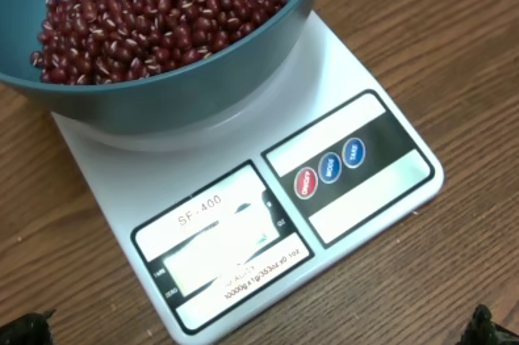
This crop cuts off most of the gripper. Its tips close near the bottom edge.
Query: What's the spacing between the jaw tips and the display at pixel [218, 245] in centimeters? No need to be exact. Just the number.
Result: 10
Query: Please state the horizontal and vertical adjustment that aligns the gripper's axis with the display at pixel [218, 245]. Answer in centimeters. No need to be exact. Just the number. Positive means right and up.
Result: (-2, -4)
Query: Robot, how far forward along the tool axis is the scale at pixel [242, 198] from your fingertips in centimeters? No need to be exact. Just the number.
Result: 11
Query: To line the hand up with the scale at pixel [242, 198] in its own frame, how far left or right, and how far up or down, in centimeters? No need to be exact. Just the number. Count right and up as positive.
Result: (-1, -2)
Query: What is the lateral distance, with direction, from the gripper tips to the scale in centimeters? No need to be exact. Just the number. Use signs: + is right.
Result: -1
